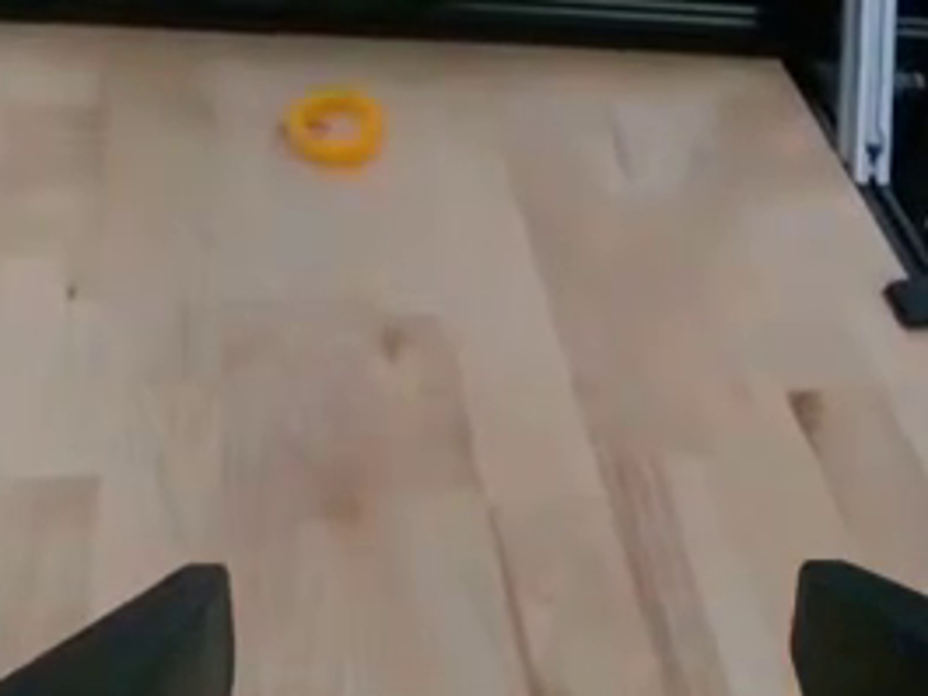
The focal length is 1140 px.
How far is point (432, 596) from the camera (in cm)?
38.7
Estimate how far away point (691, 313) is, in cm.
49.8
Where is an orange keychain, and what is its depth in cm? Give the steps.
Position in the image: (330, 110)
Opposite edges: (285, 127), (379, 127)
Apparent span = 379 − 285 = 94 px
Real span ≈ 4.5 cm
Distance = focal length × real span ÷ apparent span = 1140 × 4.5 ÷ 94 = 54.6 cm
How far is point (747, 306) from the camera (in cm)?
50.6
